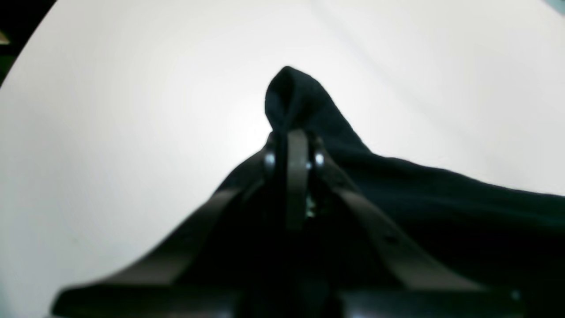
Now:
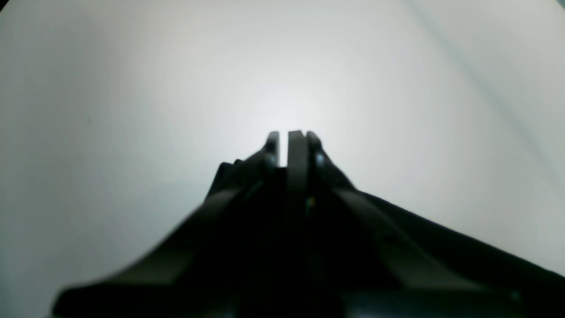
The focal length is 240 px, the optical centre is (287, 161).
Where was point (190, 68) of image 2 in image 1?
[161, 170]
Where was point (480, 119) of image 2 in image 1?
[445, 166]
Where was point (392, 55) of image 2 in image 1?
[350, 118]
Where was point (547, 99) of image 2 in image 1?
[512, 130]
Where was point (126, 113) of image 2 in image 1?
[108, 227]
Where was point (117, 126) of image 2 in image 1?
[100, 243]
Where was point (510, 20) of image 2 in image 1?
[463, 55]
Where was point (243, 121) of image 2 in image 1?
hidden
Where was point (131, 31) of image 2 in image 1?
[105, 143]
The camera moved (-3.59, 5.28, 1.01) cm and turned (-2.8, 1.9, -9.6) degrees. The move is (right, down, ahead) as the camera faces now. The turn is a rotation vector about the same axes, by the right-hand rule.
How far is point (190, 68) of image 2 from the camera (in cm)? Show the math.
In image 1: (161, 170)
Lens distortion: small
With the camera's turn undone = (161, 170) rotated by (2.8, -1.9, 9.6) degrees = (152, 136)
Parallax in y = 136 - 68 = 68 px
Pixels from centre = 136 - 161 = -25 px
Depth = (focal length * move down - pixels from centre * move ahead) / parallax = (240 * 5.28 - (-25) * 1.01) / 68 = (1267.2 - (-25.25)) / 68 = 1292.45 / 68 = 19.0 cm
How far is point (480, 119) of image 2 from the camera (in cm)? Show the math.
In image 1: (445, 166)
Lens distortion: small
With the camera's turn undone = (445, 166) rotated by (2.8, -1.9, 9.6) degrees = (432, 179)
Parallax in y = 179 - 119 = 60 px
Pixels from centre = 179 - 161 = 18 px
Depth = (focal length * move down - pixels from centre * move ahead) / parallax = (240 * 5.28 - 18 * 1.01) / 60 = (1267.2 - 18.18) / 60 = 1249.02 / 60 = 20.8 cm
